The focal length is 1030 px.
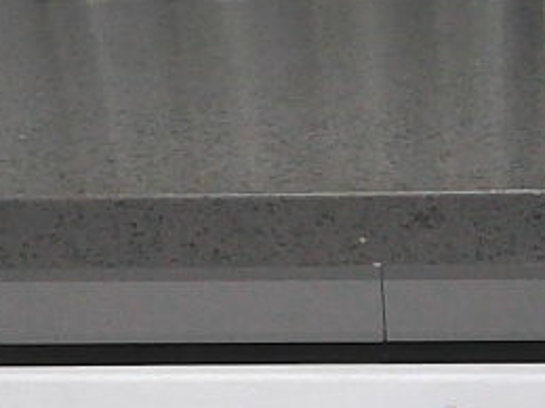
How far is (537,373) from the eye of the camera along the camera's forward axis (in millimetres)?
512

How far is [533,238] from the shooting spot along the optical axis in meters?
0.496

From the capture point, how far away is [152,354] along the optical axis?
1.884 ft

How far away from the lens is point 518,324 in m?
0.526

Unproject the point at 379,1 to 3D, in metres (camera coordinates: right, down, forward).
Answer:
(0.115, -0.216, 1.109)

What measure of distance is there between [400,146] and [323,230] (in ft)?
0.299

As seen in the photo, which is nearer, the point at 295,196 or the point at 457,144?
the point at 295,196

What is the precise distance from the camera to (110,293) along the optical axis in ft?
1.834

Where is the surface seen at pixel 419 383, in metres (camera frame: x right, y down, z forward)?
(0.074, 0.091, 0.514)

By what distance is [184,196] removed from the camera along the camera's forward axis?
0.525 metres

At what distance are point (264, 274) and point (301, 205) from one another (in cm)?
4.7

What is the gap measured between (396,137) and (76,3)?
682 millimetres

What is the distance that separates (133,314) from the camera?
562 mm

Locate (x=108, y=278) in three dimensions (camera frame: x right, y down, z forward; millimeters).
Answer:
(-84, 39, 554)

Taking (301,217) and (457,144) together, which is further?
(457,144)

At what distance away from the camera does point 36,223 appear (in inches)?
21.43

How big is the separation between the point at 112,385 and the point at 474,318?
7.50 inches

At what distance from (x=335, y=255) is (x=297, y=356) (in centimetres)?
7.1

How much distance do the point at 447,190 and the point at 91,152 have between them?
21.9 cm

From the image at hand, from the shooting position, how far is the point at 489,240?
1.644ft
